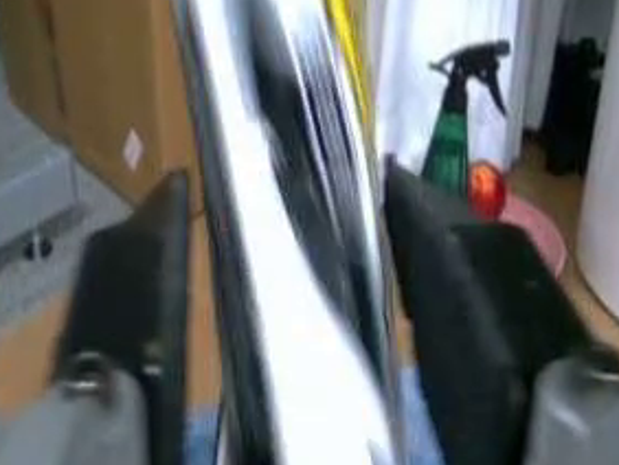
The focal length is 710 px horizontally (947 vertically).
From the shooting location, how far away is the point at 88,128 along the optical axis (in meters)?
1.07

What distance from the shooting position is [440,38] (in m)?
0.98

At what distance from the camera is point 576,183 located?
44.80 inches

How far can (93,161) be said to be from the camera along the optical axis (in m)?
1.09

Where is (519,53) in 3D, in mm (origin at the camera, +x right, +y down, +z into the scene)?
(296, -193, 1072)

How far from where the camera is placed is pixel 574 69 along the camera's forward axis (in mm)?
1243

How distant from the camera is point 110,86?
3.275ft

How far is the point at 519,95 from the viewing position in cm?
112.6

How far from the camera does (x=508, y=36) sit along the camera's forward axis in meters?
0.97

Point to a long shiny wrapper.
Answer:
(279, 189)
